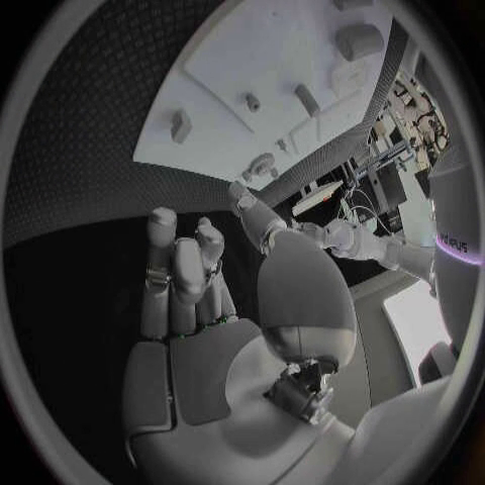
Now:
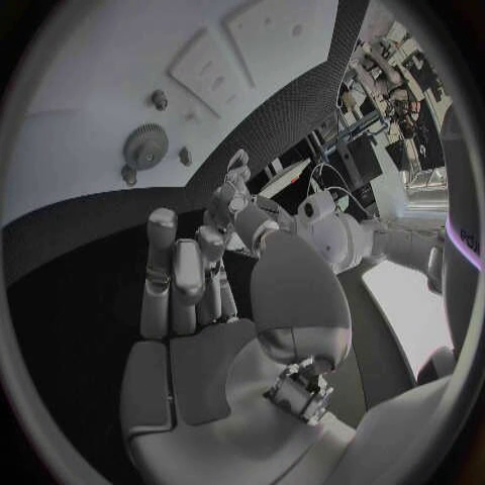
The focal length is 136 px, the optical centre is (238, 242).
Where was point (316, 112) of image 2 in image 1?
[351, 148]
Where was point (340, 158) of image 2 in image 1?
[369, 183]
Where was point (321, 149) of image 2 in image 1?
[353, 173]
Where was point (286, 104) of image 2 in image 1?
[332, 146]
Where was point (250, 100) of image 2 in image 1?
[314, 146]
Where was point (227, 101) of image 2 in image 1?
[304, 147]
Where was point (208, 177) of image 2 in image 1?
[272, 187]
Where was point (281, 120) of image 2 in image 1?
[327, 155]
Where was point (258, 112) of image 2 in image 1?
[315, 151]
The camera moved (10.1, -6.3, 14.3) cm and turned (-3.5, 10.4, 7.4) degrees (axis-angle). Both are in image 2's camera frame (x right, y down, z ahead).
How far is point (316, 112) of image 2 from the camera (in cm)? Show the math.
Match in image 1: (351, 148)
Lens distortion: too large to triangulate
Depth ≈ 33.1 cm
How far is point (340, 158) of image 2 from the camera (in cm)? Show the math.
Match in image 1: (369, 183)
Lens distortion: too large to triangulate
Depth ≈ 90.3 cm
